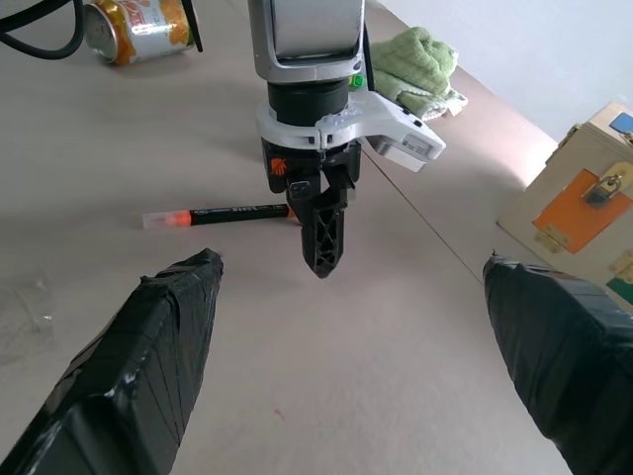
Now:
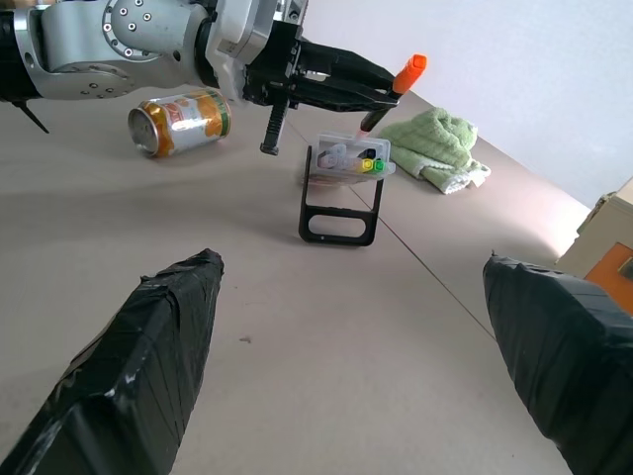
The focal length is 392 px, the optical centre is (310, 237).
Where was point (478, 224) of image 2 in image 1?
[452, 152]
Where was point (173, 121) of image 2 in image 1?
[133, 22]
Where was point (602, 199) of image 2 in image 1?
[575, 127]
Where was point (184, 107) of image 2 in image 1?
[145, 7]
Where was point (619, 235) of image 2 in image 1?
[587, 162]
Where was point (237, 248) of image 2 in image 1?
[209, 165]
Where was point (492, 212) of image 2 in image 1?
[465, 141]
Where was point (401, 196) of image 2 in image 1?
hidden
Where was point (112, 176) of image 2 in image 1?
[66, 83]
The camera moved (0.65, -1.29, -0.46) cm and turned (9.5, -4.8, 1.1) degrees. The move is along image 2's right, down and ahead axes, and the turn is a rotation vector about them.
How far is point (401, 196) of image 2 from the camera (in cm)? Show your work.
Same point in image 1: hidden, so can't triangulate
Depth by eye ~ 47.4 cm
